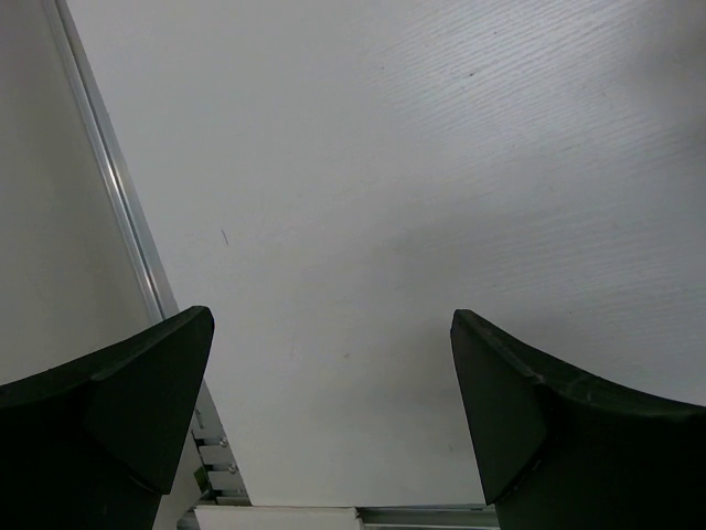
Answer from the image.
Prompt: What's the z-distance of the spot at pixel <223, 499> from the camera in inches? Roughly is fine.
Response: 18in

Prompt: Quick one: depth of the spot at pixel <194, 103> in inches? Roughly is fine.
Response: 14in

Prompt: distance camera the spot at pixel <394, 477>
(in inches) Roughly is fine.
Response: 14in

Prompt: Which of the two, the spot at pixel <85, 94> or the spot at pixel <393, 475>, is further from the camera?
Response: the spot at pixel <85, 94>

Prompt: What's the distance to the spot at pixel <634, 292> from the camera position in inches? Roughly is fine.
Response: 10in

